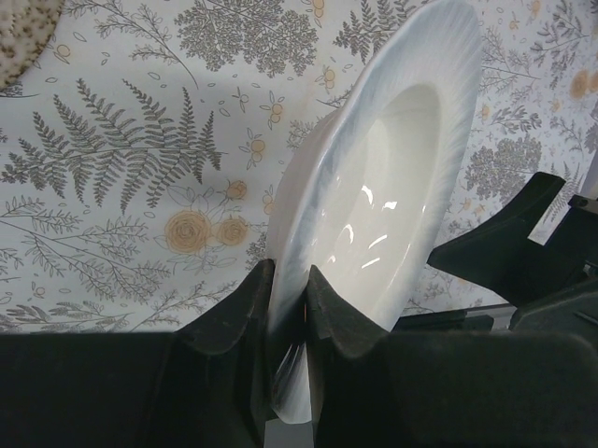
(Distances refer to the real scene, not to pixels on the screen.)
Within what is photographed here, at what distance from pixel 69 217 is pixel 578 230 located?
0.382 meters

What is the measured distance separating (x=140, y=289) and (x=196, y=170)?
116mm

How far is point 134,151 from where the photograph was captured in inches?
11.18

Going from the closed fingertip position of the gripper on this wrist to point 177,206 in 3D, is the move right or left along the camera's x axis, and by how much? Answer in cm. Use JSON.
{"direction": "left", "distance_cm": 9.6}

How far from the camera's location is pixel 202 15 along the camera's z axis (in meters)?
0.276

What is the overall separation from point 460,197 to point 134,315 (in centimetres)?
40.4

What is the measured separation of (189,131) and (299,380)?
8.99 inches

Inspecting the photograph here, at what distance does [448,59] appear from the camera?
14.7 centimetres

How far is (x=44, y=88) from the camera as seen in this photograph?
247 millimetres

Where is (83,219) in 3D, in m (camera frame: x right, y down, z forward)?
(-0.162, -0.006, 0.283)

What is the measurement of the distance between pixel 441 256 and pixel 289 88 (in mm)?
191

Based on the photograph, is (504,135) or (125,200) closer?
(125,200)

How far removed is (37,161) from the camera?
0.845ft

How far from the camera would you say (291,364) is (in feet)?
0.418

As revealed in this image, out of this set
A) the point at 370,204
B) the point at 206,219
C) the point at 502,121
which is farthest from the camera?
the point at 502,121

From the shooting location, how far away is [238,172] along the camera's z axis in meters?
0.328

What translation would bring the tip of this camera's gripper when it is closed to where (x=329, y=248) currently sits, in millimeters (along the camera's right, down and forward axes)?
(21, -7, 40)

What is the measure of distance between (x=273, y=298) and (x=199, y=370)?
69 millimetres

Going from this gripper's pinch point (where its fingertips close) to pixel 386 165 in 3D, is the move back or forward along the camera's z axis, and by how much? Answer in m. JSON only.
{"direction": "forward", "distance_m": 0.049}

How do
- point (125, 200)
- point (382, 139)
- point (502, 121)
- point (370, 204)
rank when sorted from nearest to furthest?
point (382, 139), point (370, 204), point (125, 200), point (502, 121)

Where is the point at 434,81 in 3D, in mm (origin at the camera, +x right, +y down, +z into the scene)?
(60, -61, 152)

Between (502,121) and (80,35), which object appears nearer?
(80,35)

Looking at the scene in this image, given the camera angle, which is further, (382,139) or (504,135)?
(504,135)

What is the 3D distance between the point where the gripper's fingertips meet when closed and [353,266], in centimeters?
7.2

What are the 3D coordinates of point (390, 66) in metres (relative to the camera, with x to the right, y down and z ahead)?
(0.032, -0.053, 0.119)

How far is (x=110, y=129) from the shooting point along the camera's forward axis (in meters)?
0.272

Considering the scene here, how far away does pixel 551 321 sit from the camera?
193mm
